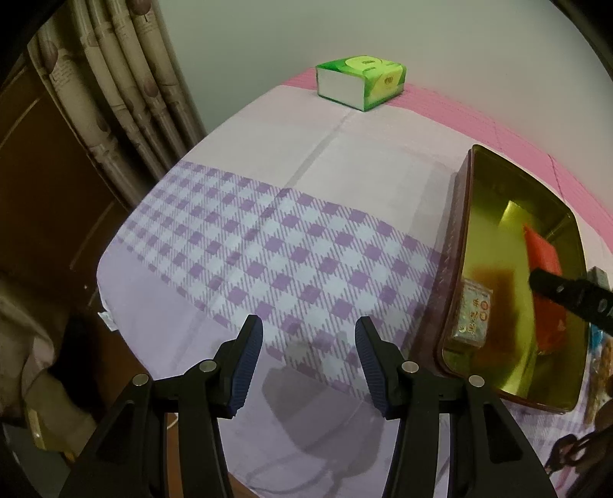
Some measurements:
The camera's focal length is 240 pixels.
**Question:** How far from the surface at (362, 175) is the surface at (407, 199)? Tell me briefly.
**Answer:** Just about 52 millimeters.

**Question:** What's the z-distance of the surface at (217, 222) from the camera? Tell me briefly.
**Answer:** Its depth is about 213 millimeters.

**Question:** Let me know the depth of the surface at (407, 199). Tell me briefly.
**Answer:** Roughly 210 millimeters from the viewpoint.

**Question:** the camera and the surface at (362, 175) less than 100 millimeters apart?
**Answer:** nope

**Question:** the surface at (177, 226) further than 120 millimeters from cam
**Answer:** yep

**Question:** Any idea how far the surface at (455, 292) is from the surface at (177, 226)? Tell me briefly.
**Answer:** ~253 millimeters

**Question:** camera to the surface at (376, 274) longer than camera to the surface at (256, 184)?
**Answer:** nope

**Question:** How far do you reckon the surface at (376, 274) is from the surface at (256, 184)? Tell me briefly.
**Answer:** Around 148 millimeters, point to point.

